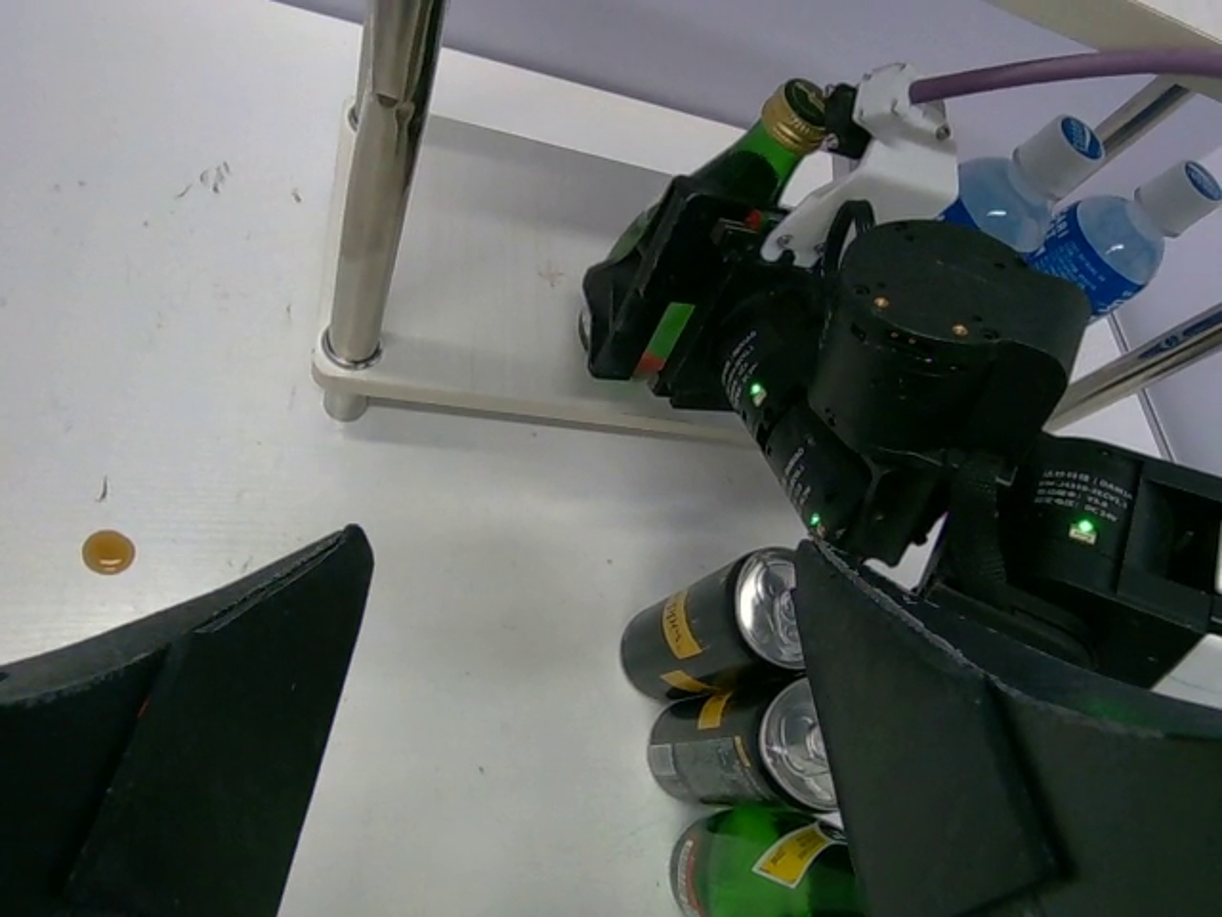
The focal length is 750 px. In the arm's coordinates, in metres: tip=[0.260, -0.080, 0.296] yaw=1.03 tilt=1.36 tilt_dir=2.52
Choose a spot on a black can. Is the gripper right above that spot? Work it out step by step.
Black can: pixel (722, 635)
Going straight down, the gripper lands at: (390, 723)
Error right in the image: about 0.124 m
Error up in the image: about 0.031 m
Image right, in the arm's axes = (cos(yaw), sin(yaw)) = (cos(1.03), sin(1.03)) = (0.515, 0.857)
Image up, in the arm's axes = (-sin(yaw), cos(yaw)) = (-0.857, 0.515)
Move = error right * image right + error up * image up = 0.124 * (0.515, 0.857) + 0.031 * (-0.857, 0.515) = (0.037, 0.122) m
Target = tip + move = (0.260, -0.080) + (0.037, 0.122) = (0.297, 0.042) m
Length of the move = sqrt(0.037^2 + 0.122^2) = 0.127 m
Lined up (within 0.02 m)? 0.127 >= 0.02, so no
